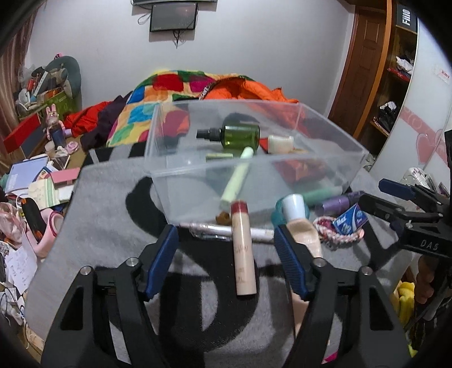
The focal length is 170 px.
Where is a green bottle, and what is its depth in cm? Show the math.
Pixel: (234, 136)
Endpoints: (197, 131), (259, 138)
Span in pixels = sqrt((259 - 197)^2 + (138 - 131)^2) = 62 px
Physical span: about 9.4 cm
Distance = focal length * physical span / span in pixels = 170 * 9.4 / 62 = 25.8 cm
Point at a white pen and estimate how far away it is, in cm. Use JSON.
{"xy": [259, 235], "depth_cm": 15.2}
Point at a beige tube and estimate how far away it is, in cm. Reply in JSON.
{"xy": [243, 260], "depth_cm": 12.2}
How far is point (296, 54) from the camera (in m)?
1.447
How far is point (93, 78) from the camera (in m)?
1.083
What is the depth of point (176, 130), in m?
0.250
